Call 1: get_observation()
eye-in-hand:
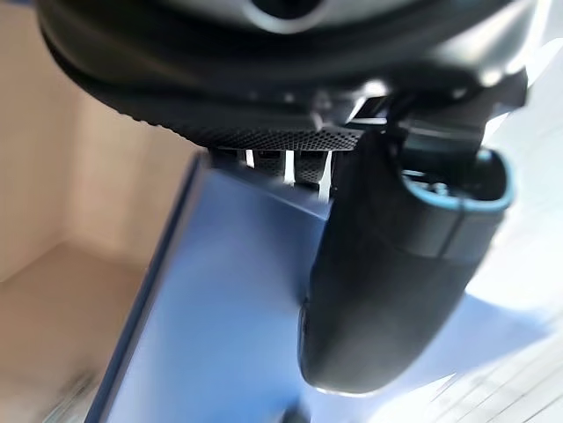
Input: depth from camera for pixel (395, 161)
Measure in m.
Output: 0.050
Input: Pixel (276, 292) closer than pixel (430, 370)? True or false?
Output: True
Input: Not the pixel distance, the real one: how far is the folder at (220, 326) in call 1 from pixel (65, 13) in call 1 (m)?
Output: 0.095
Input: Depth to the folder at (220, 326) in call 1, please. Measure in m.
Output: 0.101
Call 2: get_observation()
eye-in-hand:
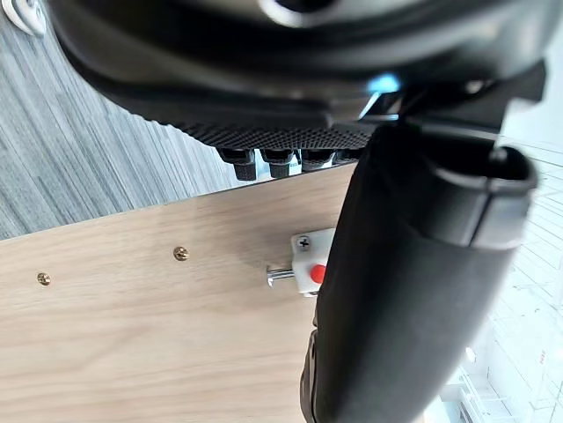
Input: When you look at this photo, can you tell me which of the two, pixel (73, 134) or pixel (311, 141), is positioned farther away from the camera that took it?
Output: pixel (73, 134)
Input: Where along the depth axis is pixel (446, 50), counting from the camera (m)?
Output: 0.041
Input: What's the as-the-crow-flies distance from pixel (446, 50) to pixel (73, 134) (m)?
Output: 1.234
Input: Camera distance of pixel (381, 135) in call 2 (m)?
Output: 0.053
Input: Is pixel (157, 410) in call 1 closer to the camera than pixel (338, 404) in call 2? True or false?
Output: False
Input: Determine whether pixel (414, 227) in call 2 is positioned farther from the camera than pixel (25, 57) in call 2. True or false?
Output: False
